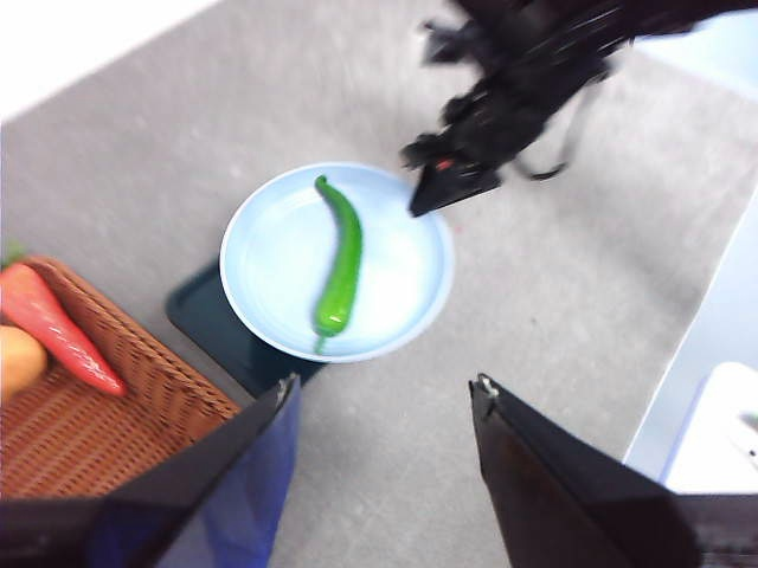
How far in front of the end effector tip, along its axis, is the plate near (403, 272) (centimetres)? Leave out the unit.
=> 33.1
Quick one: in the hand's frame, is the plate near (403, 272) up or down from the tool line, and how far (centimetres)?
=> down 8.1
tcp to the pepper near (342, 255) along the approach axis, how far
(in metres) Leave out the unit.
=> 0.323
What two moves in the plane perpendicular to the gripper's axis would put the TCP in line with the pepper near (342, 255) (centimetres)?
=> left 3.9 / down 6.2
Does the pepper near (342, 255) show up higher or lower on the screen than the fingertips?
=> higher
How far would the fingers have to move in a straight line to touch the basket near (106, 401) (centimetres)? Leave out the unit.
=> 42.0
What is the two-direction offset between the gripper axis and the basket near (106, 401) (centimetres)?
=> left 24.1 / down 18.4
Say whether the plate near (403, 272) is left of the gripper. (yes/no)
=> no
